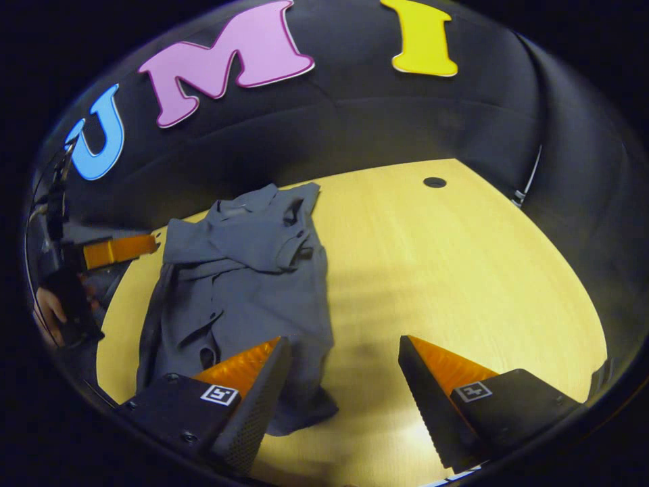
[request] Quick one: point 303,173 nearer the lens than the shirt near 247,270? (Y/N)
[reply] N
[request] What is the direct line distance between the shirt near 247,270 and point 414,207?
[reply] 342 mm
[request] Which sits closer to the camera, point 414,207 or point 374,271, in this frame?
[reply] point 374,271
